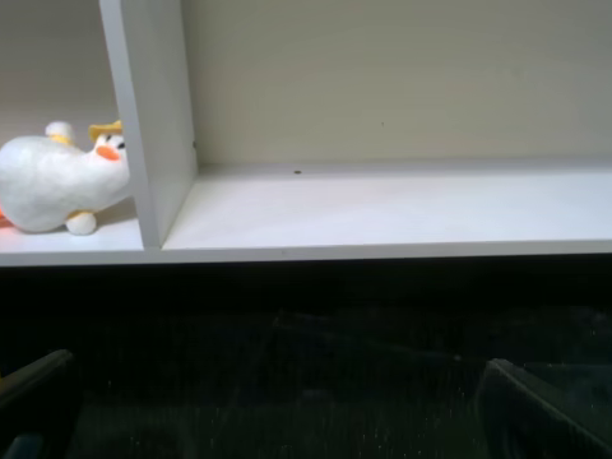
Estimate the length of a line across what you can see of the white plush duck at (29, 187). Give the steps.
True size ≈ 7.5 cm
Edges: (28, 137), (30, 231)
Size in pixels = sqrt((30 - 28)^2 + (231 - 137)^2) = 94 px
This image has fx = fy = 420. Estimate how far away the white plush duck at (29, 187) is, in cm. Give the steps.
Depth = focal length * true size / size in pixels = 420 * 7.5 / 94 = 33.5 cm
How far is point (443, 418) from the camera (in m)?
0.276
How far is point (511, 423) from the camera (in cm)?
8.2
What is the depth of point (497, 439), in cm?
8.7
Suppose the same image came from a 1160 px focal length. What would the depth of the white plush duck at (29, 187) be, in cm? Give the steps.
Depth = focal length * true size / size in pixels = 1160 * 7.5 / 94 = 92.6 cm
